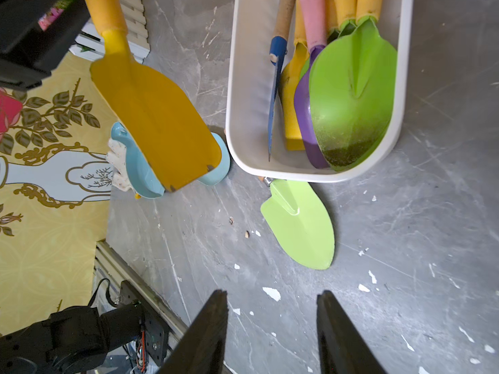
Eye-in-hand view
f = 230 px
Q1. lateral/vertical alignment correction for the yellow shovel @ (153,108)
A1. 7.6 cm left, 5.6 cm up.

Q2. Given the gripper's current pointing direction, how far ahead of the fingertips is the yellow shovel @ (153,108)?
A2. 8.9 cm.

